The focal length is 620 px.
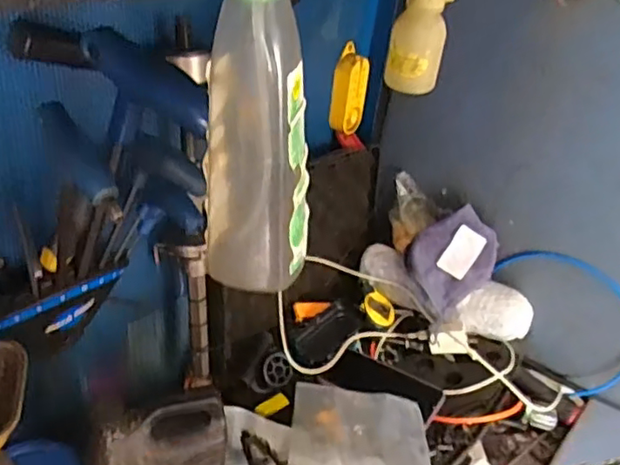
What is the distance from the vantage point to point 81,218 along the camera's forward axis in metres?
0.507

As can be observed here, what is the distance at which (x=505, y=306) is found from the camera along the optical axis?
854 millimetres

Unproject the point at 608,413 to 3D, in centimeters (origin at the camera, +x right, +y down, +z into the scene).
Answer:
(42.1, 25.5, 87.9)

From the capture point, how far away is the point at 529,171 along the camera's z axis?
2.789 ft

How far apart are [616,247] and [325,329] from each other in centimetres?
39.1

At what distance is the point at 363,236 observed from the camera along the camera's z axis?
37.08 inches

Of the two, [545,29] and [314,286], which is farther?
[314,286]

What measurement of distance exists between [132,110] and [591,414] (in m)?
0.790

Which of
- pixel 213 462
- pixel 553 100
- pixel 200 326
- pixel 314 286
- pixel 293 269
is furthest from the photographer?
pixel 314 286

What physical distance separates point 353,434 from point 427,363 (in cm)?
21.3

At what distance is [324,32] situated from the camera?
2.629ft

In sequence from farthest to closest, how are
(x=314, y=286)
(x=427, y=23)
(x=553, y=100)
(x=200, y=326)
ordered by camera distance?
(x=314, y=286), (x=553, y=100), (x=200, y=326), (x=427, y=23)

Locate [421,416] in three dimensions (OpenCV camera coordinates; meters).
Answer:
(0.133, 0.218, 0.735)

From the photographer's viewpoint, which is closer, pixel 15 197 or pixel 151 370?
pixel 15 197

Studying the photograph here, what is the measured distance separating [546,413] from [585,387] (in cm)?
10.5

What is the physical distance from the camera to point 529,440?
0.825 meters

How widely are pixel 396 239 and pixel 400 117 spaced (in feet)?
0.598

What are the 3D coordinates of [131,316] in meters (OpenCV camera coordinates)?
(-0.201, 0.094, 0.692)

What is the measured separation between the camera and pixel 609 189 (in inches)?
30.50

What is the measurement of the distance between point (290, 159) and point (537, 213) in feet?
2.037

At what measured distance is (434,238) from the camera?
2.833 ft

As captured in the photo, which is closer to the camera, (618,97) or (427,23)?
(427,23)

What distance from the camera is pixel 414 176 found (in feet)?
3.091
